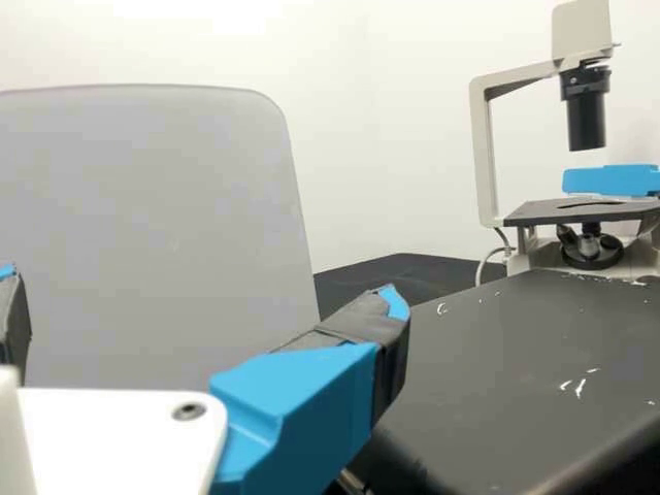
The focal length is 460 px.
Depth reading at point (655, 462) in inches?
Somewhere near 7.5 inches.
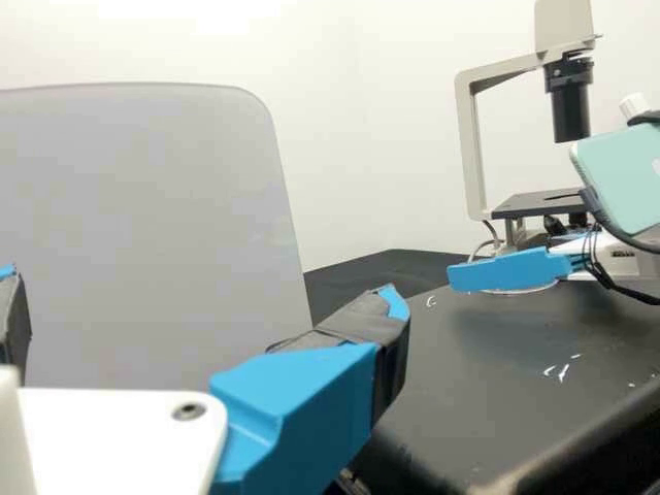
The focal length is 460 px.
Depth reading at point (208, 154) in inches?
Somewhere near 14.3 inches.
